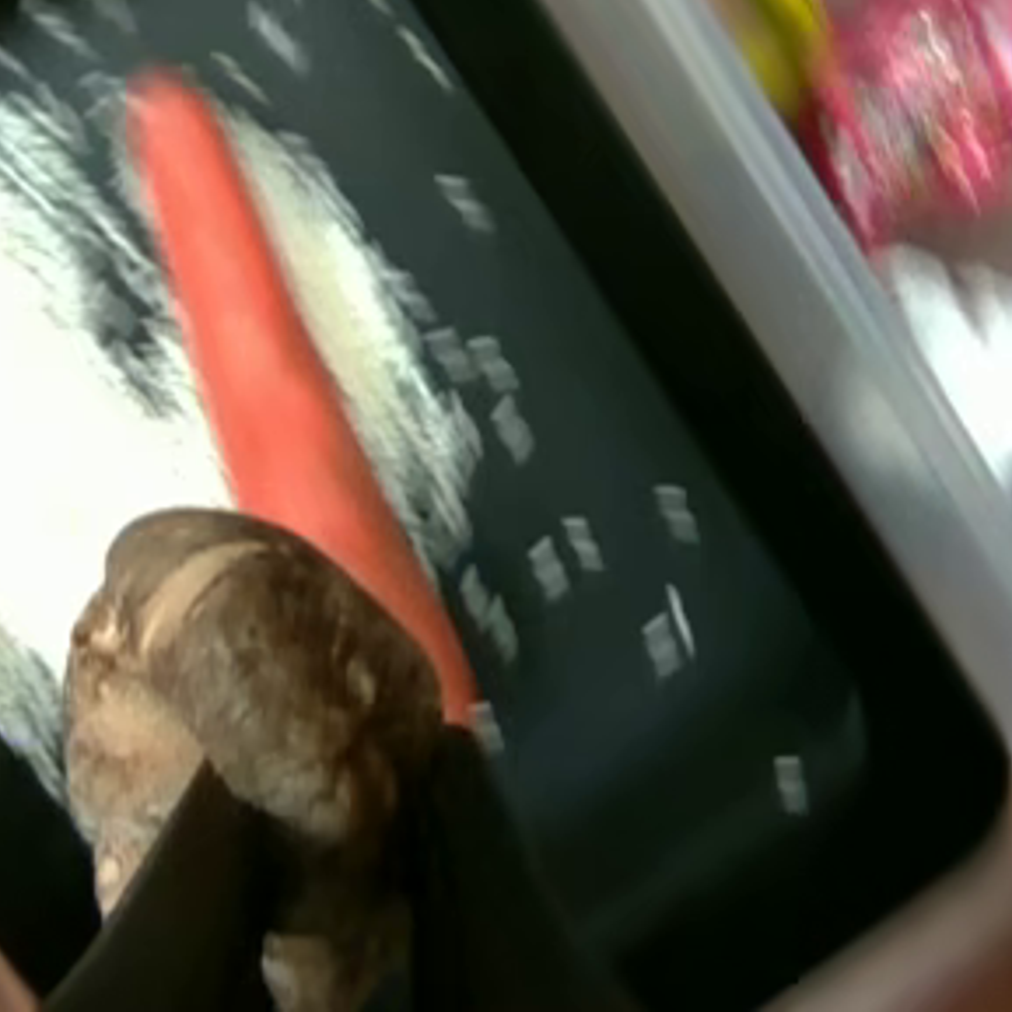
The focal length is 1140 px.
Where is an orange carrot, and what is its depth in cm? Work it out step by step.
Pixel: (299, 470)
Opposite edges: (217, 440), (334, 386)
Size in the image = sqrt((334 - 217)^2 + (440 - 386)^2) = 129 px
True size: about 2.7 cm
Depth = focal length * true size / size in the image = 1140 * 2.7 / 129 = 23.9 cm
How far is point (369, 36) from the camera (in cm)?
24.8
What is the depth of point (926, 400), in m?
0.162
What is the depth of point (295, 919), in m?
0.080
